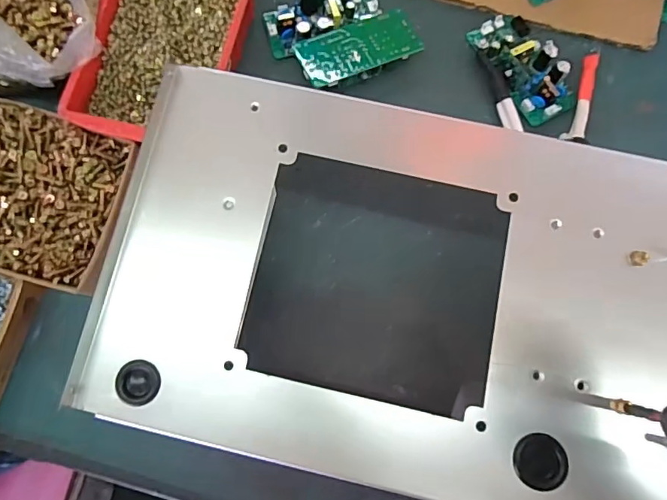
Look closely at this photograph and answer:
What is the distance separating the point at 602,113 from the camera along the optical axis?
1.653ft

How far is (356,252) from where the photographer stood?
1.520 ft

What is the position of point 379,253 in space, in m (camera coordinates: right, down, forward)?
(0.041, 0.003, 0.466)

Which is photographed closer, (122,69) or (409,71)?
(122,69)

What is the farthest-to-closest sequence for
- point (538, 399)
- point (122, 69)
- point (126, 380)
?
point (122, 69)
point (538, 399)
point (126, 380)

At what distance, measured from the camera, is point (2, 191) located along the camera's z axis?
0.41 m

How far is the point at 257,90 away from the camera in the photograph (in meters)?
0.36

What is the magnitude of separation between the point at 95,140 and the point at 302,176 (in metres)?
0.19

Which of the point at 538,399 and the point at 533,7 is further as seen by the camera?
the point at 533,7

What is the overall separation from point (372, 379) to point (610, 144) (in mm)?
328

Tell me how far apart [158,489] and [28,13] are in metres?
0.44

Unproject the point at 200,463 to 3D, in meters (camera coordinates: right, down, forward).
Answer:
(-0.121, 0.191, 0.443)

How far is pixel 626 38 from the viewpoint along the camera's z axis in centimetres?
51.1

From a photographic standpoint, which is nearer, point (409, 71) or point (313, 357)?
point (313, 357)

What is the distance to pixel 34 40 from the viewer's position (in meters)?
0.41

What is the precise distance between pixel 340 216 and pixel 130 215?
21.1 cm

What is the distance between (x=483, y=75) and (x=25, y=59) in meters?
0.42

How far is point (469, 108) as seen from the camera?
0.48m

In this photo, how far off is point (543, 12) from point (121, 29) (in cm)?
42.3

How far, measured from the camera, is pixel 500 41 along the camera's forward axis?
49.1cm

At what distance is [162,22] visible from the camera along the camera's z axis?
446 millimetres

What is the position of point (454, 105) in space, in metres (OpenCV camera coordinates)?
(0.117, -0.142, 0.487)

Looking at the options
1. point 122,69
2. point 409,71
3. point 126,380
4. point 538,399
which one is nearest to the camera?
point 126,380
